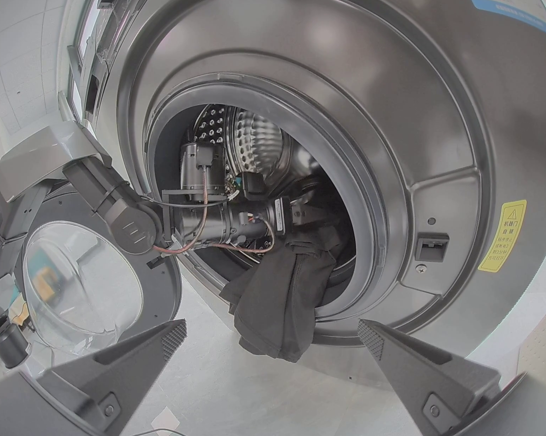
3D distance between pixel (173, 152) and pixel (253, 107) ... 7 inches
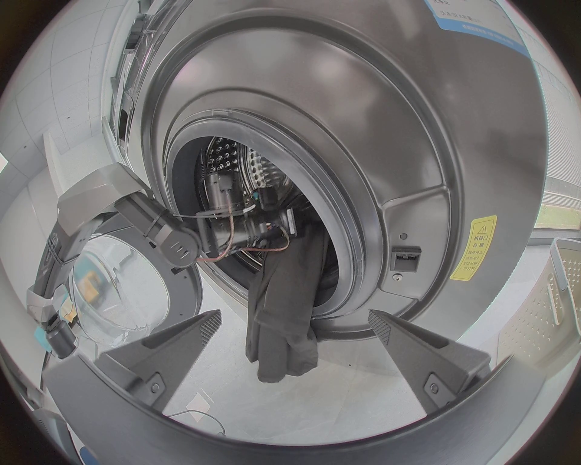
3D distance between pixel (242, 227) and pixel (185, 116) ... 6 inches
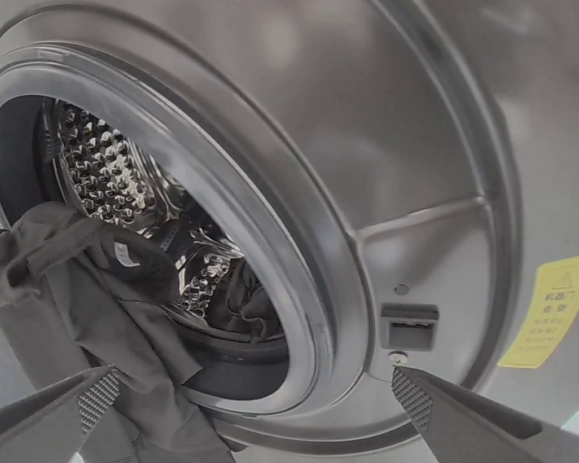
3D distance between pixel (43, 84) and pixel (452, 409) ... 8 inches
